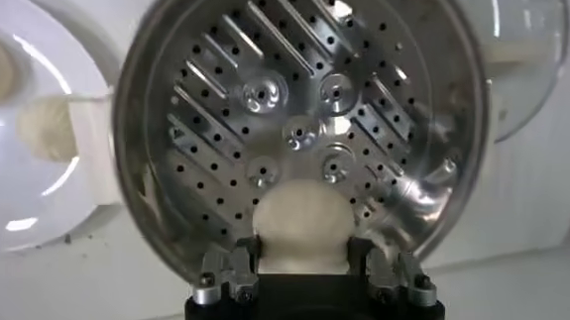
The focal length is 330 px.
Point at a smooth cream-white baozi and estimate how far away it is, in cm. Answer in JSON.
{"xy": [43, 121], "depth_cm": 38.8}
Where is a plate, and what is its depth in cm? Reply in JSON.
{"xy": [30, 197], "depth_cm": 41.2}
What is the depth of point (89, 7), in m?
0.372
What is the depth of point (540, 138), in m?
0.541
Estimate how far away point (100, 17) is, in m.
0.376
